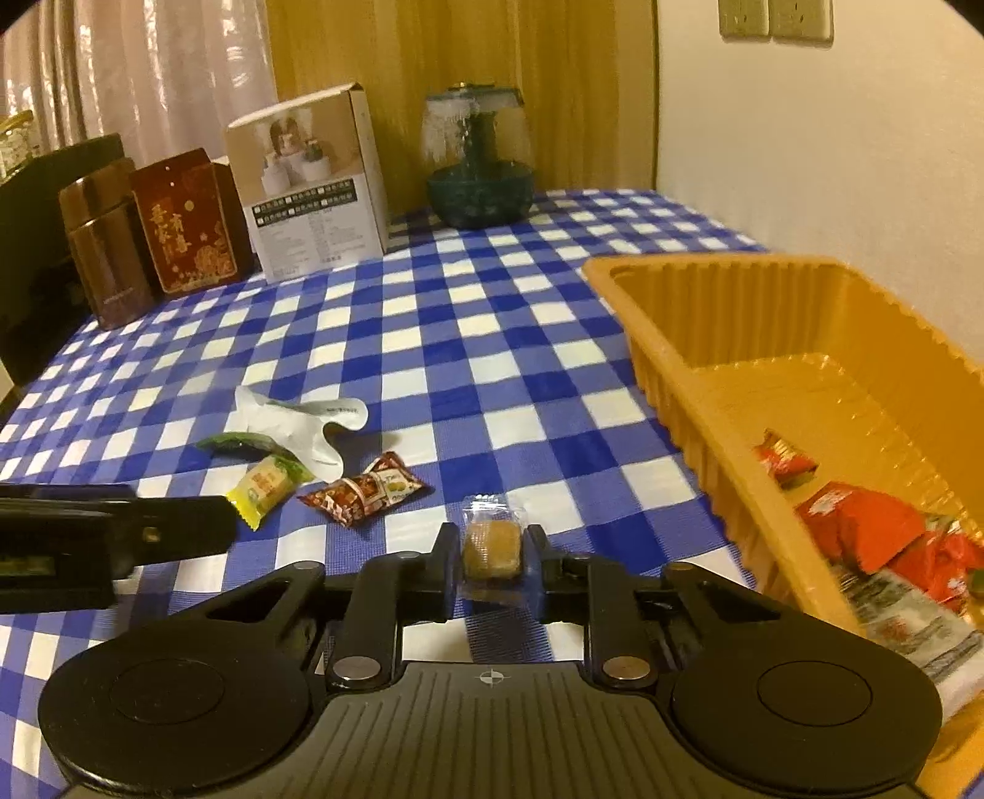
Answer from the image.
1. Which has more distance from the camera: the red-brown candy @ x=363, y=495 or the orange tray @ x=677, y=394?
the red-brown candy
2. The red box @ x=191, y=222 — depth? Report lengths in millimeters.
394 mm
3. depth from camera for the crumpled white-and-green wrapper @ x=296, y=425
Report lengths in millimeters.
219 mm
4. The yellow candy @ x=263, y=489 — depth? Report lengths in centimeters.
20.7 cm
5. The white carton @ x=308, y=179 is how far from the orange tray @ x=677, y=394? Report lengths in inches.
15.8 in
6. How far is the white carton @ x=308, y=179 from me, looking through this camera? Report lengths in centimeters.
37.5 cm
